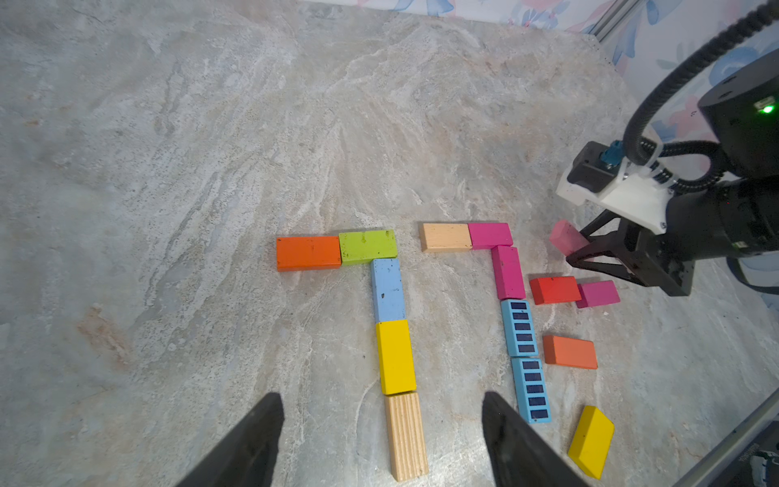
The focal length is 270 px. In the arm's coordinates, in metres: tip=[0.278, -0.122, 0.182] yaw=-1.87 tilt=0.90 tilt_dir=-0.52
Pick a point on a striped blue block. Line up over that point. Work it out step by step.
Striped blue block: pixel (528, 374)
Going straight down, the gripper lands at: (334, 382)
Gap right in the picture ≈ 0.205 m
Gap up in the picture ≈ 0.005 m
Picture right, in the arm's axes = (cos(yaw), sin(yaw)) = (cos(-1.87), sin(-1.87)) = (-0.295, -0.956)
Picture up, in the arm's axes = (-sin(yaw), cos(yaw)) = (0.956, -0.295)
Move = gap right * picture right + gap up * picture up = 0.205 * (-0.295, -0.956) + 0.005 * (0.956, -0.295) = (-0.056, -0.197) m
Goal = tip + move = (0.278, -0.122) + (-0.056, -0.197) = (0.222, -0.319) m
Distance to move = sqrt((-0.056)^2 + (-0.197)^2) = 0.205 m
Lined up to begin with (within 0.02 m)? 0.205 >= 0.02, so no
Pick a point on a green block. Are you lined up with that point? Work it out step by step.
Green block: pixel (363, 246)
Going straight down, the gripper lands at: (334, 382)
Gap right in the picture ≈ 0.021 m
Gap up in the picture ≈ 0.122 m
Picture right, in the arm's axes = (cos(yaw), sin(yaw)) = (cos(-1.87), sin(-1.87)) = (-0.295, -0.956)
Picture up, in the arm's axes = (-sin(yaw), cos(yaw)) = (0.956, -0.295)
Move = gap right * picture right + gap up * picture up = 0.021 * (-0.295, -0.956) + 0.122 * (0.956, -0.295) = (0.110, -0.056) m
Goal = tip + move = (0.278, -0.122) + (0.110, -0.056) = (0.388, -0.178) m
Distance to move = sqrt(0.110^2 + (-0.056)^2) = 0.123 m
Lined up (within 0.02 m)? 0.123 >= 0.02, so no
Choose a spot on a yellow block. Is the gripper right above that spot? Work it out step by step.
Yellow block: pixel (588, 450)
Going straight down, the gripper lands at: (334, 382)
Gap right in the picture ≈ 0.263 m
Gap up in the picture ≈ -0.063 m
Picture right, in the arm's axes = (cos(yaw), sin(yaw)) = (cos(-1.87), sin(-1.87)) = (-0.295, -0.956)
Picture up, in the arm's axes = (-sin(yaw), cos(yaw)) = (0.956, -0.295)
Move = gap right * picture right + gap up * picture up = 0.263 * (-0.295, -0.956) + (-0.063) * (0.956, -0.295) = (-0.138, -0.233) m
Goal = tip + move = (0.278, -0.122) + (-0.138, -0.233) = (0.140, -0.355) m
Distance to move = sqrt((-0.138)^2 + (-0.233)^2) = 0.271 m
Lined up (within 0.02 m)? 0.271 >= 0.02, so no
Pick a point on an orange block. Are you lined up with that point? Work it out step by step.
Orange block: pixel (301, 252)
Going straight down, the gripper lands at: (334, 382)
Gap right in the picture ≈ -0.040 m
Gap up in the picture ≈ 0.109 m
Picture right, in the arm's axes = (cos(yaw), sin(yaw)) = (cos(-1.87), sin(-1.87)) = (-0.295, -0.956)
Picture up, in the arm's axes = (-sin(yaw), cos(yaw)) = (0.956, -0.295)
Move = gap right * picture right + gap up * picture up = -0.040 * (-0.295, -0.956) + 0.109 * (0.956, -0.295) = (0.116, 0.006) m
Goal = tip + move = (0.278, -0.122) + (0.116, 0.006) = (0.394, -0.116) m
Distance to move = sqrt(0.116^2 + 0.006^2) = 0.116 m
Lined up (within 0.02 m)? 0.116 >= 0.02, so no
